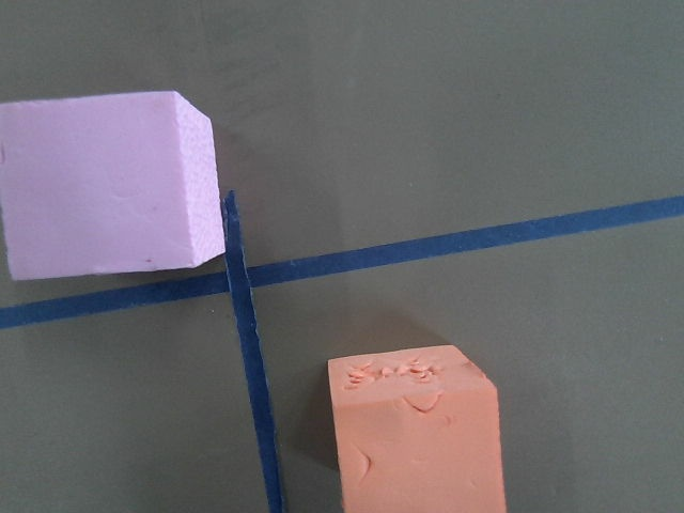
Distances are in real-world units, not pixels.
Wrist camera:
dist the spot at <77, 92> to the spot at <622, 308>? Answer in a sentence.
The segment joining the spot at <77, 92> and the spot at <622, 308> has a length of 276 mm.
Estimate the camera's range to the spot at <265, 461>. Answer in a sentence.
The range from the camera to the spot at <265, 461> is 243 mm.
How far apart are the spot at <538, 453> and the spot at <143, 445> in real space, point to point? Answer in a sentence.
A straight line from the spot at <538, 453> to the spot at <143, 445> would be 196 mm long.
